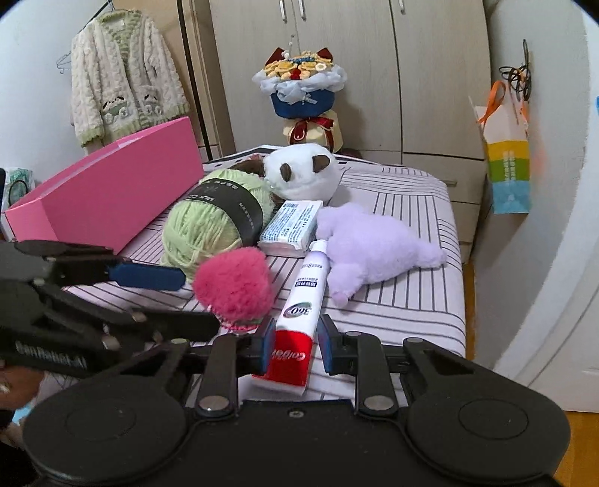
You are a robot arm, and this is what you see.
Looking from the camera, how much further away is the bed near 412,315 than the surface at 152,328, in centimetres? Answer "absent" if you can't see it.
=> Around 6.0 centimetres deeper.
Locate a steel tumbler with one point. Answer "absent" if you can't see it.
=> absent
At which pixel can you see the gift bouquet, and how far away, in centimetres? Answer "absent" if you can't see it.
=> 300,82, 66.7 centimetres
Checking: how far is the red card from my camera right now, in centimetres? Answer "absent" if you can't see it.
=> absent
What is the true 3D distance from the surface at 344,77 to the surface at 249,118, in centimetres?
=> Straight line: 48.1 centimetres.
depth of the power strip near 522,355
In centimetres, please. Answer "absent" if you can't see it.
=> absent
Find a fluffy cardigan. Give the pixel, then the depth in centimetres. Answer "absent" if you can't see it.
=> 124,75, 83.0 centimetres
